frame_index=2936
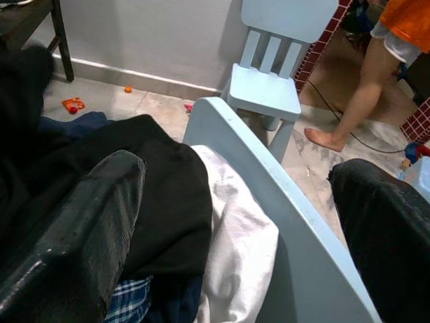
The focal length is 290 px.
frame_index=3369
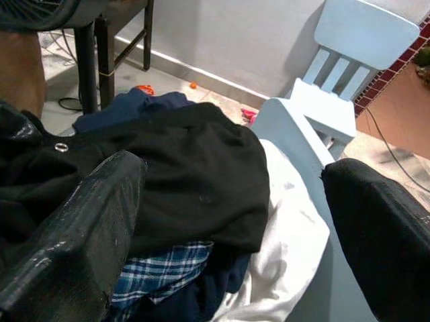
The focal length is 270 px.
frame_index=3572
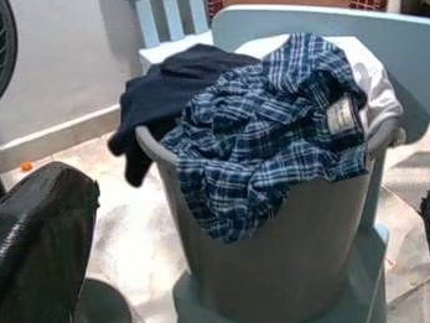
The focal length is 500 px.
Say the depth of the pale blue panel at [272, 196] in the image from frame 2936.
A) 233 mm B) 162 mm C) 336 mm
C
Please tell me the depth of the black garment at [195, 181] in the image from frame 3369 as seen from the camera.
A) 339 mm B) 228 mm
B
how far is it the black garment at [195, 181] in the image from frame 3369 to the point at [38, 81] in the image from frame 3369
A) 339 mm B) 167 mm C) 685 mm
C
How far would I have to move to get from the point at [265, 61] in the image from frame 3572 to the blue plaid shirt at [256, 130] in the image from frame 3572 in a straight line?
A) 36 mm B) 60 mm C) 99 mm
C
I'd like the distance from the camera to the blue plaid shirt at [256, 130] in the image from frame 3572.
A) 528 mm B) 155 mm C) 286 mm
A
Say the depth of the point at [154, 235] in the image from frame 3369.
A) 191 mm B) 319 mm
A
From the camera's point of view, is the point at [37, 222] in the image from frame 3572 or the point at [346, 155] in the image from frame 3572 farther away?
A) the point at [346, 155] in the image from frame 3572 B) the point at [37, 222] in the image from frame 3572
A
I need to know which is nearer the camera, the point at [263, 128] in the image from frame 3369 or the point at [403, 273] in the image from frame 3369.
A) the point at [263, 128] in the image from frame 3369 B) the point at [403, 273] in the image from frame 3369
B
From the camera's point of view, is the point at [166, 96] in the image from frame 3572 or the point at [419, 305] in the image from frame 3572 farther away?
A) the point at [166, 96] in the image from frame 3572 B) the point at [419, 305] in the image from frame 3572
B
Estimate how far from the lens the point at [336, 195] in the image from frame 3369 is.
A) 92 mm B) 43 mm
A
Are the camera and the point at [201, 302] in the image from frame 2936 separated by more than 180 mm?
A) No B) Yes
B
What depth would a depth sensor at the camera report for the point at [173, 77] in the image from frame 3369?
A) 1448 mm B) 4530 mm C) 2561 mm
A
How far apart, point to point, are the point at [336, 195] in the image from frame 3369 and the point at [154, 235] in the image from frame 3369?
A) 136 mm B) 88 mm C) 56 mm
A
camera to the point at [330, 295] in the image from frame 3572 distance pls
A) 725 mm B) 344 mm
A
